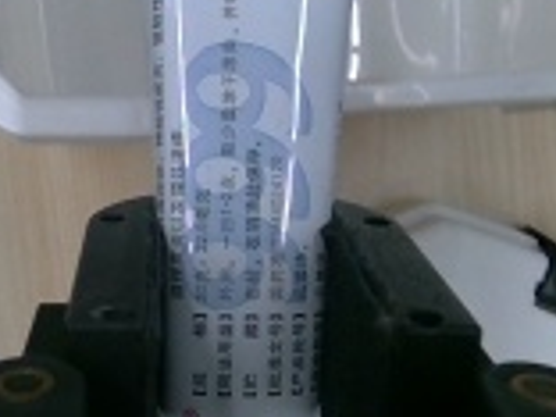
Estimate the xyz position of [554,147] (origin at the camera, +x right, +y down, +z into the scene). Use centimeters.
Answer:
(10.0, -2.2, 30.6)

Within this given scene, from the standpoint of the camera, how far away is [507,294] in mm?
274

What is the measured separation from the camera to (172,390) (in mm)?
94

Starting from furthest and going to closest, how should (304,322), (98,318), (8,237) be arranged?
(8,237)
(304,322)
(98,318)

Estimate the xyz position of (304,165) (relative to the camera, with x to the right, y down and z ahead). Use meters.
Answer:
(0.003, -0.005, 0.093)

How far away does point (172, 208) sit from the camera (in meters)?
0.093

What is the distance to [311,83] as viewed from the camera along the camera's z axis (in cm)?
9.2

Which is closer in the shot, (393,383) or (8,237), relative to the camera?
(393,383)

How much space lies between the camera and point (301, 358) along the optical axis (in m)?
0.096

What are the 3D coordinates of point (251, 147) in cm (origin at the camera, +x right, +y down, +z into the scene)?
(-0.3, -0.7, 9.1)

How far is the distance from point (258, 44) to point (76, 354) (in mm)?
41

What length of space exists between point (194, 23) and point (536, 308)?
218 mm

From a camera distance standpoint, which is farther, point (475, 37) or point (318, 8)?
point (475, 37)

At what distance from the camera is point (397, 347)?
76 mm

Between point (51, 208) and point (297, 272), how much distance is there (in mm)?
184

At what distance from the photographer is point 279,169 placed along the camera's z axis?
9.2cm

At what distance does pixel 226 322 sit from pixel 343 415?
17 mm

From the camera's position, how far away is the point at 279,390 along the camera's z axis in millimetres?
95

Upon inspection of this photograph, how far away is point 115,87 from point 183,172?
182mm

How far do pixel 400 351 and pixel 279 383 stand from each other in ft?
0.076

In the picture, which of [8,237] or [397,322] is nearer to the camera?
[397,322]

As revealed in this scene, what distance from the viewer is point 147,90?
265 mm

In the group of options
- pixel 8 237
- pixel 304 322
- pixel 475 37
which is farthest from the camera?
pixel 475 37
